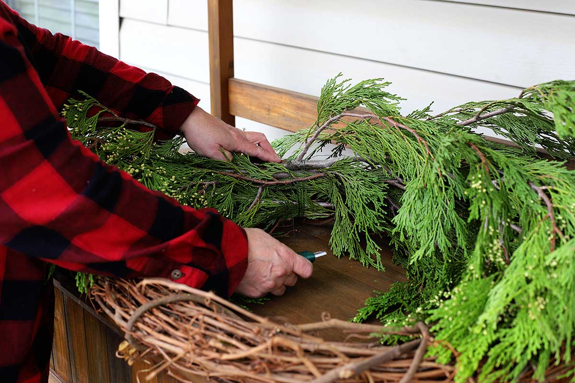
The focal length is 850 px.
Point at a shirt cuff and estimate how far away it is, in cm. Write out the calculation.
Pixel: (219, 267)
Edges: (191, 287), (247, 241)
Apparent size = √((247 - 191)² + (287 - 241)²) = 72 px
Actual size ≈ 9.2 cm
Distance from the camera = focal length · actual size / apparent size = 850 · 9.2 / 72 = 108.6 cm
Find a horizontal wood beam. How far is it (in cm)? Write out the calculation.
Pixel: (285, 108)
Edges: (230, 96), (543, 152)
Apparent size = √((543 - 230)² + (152 - 96)²) = 318 px
Actual size ≈ 71.1 cm
Distance from the camera = focal length · actual size / apparent size = 850 · 71.1 / 318 = 190.0 cm
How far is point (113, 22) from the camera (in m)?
2.698
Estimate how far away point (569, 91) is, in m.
1.071
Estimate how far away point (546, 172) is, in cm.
106.9
